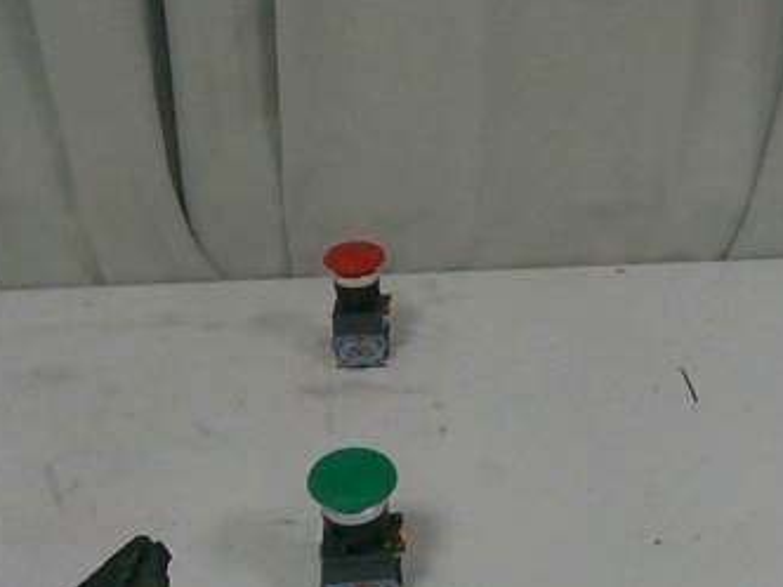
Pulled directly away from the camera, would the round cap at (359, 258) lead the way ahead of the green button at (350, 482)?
yes
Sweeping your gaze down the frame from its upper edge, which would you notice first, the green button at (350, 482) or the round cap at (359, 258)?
the round cap
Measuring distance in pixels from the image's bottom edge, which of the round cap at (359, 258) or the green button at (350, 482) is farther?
the round cap
